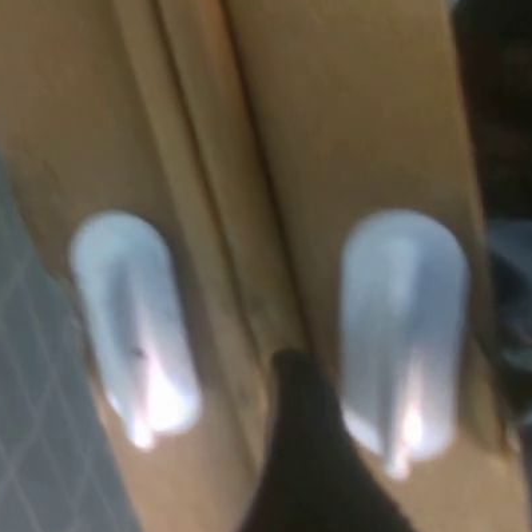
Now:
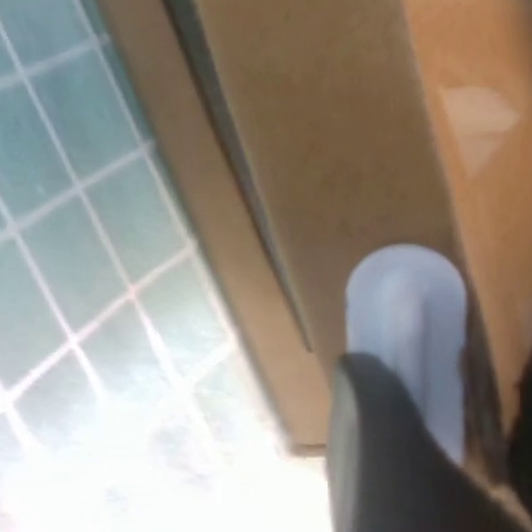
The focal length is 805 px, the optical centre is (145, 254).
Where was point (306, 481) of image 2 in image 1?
out of view
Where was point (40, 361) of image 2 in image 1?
out of view
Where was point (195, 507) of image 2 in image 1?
out of view
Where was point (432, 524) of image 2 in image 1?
on the gripper
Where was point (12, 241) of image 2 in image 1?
out of view
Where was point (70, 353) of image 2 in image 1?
out of view
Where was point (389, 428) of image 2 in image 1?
on the gripper
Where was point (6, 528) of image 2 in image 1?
out of view
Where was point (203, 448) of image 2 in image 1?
out of view
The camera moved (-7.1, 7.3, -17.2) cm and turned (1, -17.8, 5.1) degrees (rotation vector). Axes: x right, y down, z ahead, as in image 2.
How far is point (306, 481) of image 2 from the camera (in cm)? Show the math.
Same point in image 1: out of view, so can't triangulate
Estimated depth ≈ 39.7 cm
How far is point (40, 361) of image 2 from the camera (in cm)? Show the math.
Same point in image 1: out of view, so can't triangulate
Estimated depth ≈ 30.0 cm
